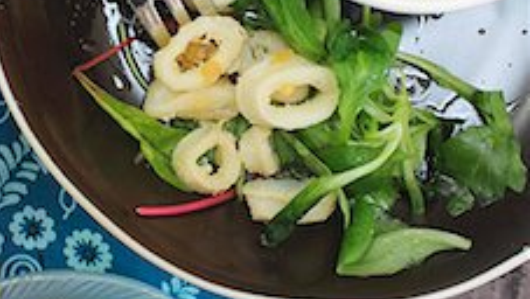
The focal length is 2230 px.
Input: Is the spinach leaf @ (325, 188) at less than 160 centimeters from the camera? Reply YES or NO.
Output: YES
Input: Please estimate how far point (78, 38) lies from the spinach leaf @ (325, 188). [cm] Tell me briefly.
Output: I get 11.5 centimeters.
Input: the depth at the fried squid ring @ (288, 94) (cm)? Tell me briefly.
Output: It's about 86.7 centimeters away.
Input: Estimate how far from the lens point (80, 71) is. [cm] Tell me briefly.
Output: Roughly 88.2 centimeters from the viewpoint.
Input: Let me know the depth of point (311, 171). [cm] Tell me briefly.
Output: Depth: 87.6 centimeters.
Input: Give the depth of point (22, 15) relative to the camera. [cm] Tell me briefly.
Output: Around 86.7 centimeters.
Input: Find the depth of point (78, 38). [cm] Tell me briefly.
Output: That's 88.5 centimeters.
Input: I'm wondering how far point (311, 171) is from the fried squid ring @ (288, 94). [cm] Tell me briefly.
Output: Approximately 3.3 centimeters.
